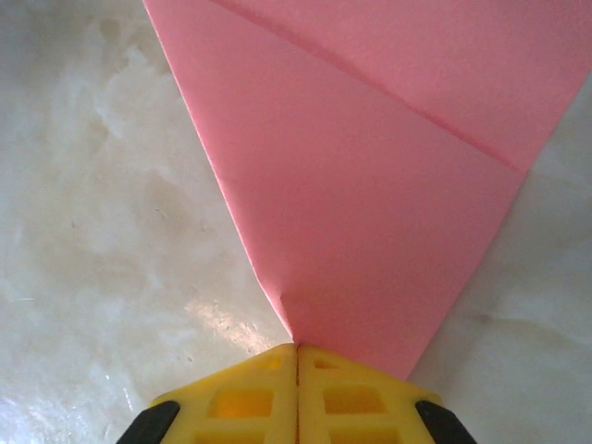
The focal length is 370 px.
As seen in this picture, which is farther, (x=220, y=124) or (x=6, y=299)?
(x=6, y=299)

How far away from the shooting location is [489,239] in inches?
3.66

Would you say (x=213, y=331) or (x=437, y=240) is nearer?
(x=437, y=240)

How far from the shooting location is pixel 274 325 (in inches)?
4.43

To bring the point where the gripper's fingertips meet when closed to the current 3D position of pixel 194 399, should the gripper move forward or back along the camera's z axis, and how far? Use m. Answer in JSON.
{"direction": "back", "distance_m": 0.029}

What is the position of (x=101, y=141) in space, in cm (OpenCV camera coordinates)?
(-7.2, -3.1, 13.4)

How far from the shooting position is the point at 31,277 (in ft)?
0.480

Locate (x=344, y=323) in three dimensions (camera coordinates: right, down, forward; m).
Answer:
(0.014, 0.028, 0.105)

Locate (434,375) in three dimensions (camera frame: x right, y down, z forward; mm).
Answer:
(37, 40, 98)

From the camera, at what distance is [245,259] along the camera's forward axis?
0.379ft

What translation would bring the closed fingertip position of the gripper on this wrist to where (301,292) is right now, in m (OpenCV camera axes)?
(0.001, -0.015, 0.016)

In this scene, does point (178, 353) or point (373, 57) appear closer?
point (373, 57)

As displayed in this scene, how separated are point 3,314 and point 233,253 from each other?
0.371 ft

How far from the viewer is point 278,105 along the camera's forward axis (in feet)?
0.366

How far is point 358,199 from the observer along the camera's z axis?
10.3cm

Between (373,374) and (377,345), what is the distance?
0.029m

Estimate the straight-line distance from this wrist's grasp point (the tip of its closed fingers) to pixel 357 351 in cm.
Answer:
2.0

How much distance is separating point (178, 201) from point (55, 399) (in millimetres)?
97

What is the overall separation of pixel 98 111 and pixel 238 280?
83mm

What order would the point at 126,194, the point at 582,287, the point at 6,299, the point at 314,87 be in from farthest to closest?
the point at 6,299 → the point at 126,194 → the point at 314,87 → the point at 582,287

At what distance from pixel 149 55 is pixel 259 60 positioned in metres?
0.043

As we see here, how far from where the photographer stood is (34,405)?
0.146 meters

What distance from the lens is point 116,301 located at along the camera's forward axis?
0.132 metres

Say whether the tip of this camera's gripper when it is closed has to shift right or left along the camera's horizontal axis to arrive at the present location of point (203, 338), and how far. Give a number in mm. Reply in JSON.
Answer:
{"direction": "left", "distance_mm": 31}

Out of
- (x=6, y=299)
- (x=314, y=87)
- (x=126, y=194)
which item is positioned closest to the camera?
(x=314, y=87)

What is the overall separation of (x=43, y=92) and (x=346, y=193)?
129 mm

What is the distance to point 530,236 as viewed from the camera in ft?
0.296
